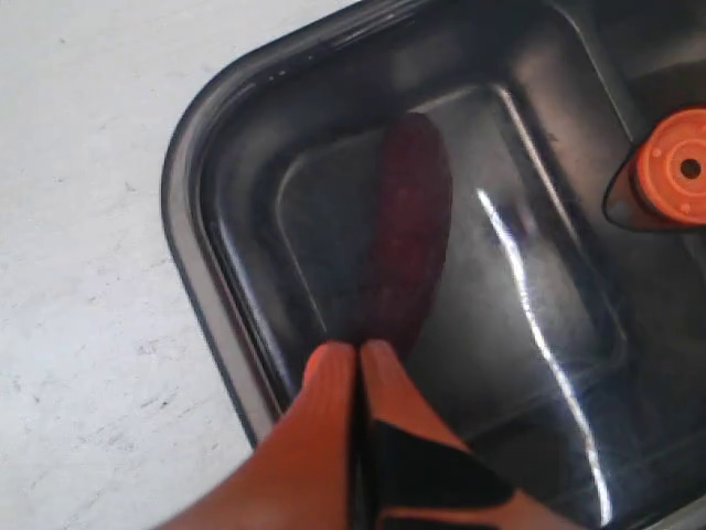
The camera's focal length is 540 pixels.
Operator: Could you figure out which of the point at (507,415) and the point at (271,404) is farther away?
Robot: The point at (507,415)
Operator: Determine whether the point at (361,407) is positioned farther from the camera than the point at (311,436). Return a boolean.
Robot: True
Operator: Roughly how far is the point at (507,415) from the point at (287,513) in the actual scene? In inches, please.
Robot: ~6.2 inches
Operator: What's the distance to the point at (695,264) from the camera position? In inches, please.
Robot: ~7.6 inches
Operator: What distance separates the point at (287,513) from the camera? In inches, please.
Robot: ~2.4 inches
